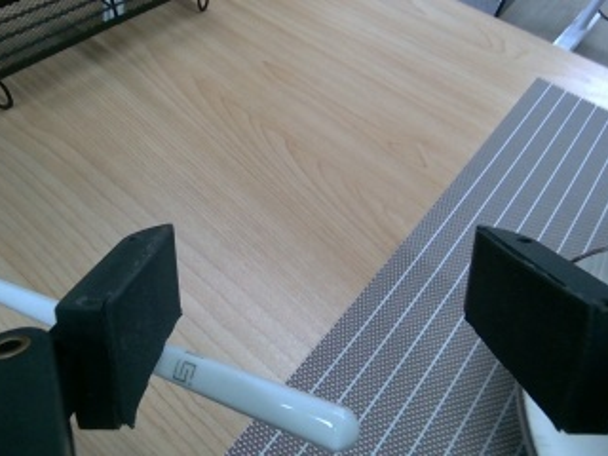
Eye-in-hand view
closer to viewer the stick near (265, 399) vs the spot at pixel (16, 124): The stick near (265, 399)
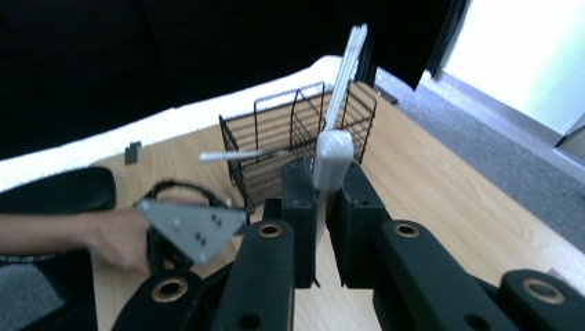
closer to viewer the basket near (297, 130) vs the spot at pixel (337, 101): The spot at pixel (337, 101)
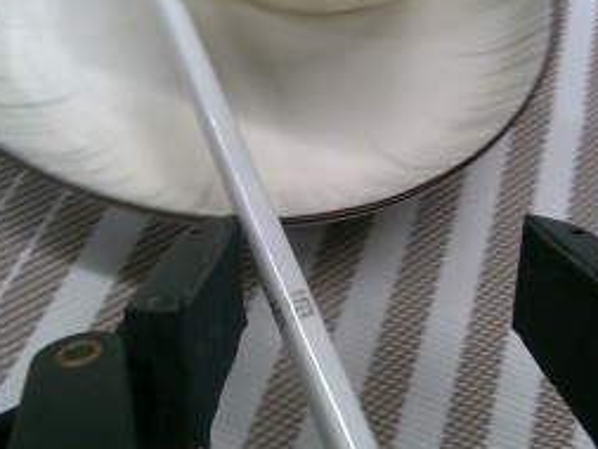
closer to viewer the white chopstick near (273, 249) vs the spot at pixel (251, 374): The white chopstick near (273, 249)
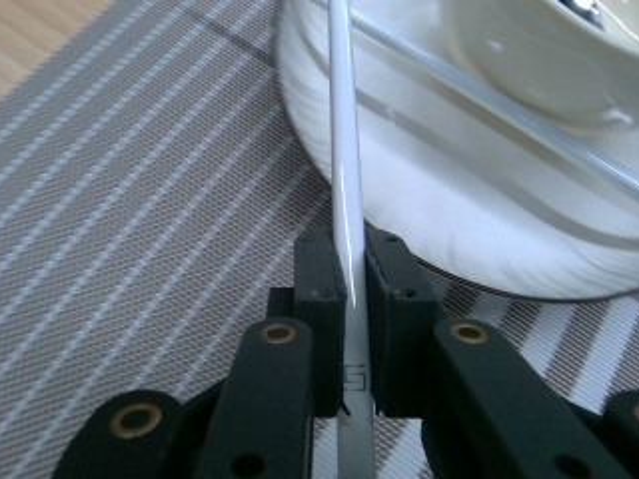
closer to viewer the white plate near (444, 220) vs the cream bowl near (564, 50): The cream bowl
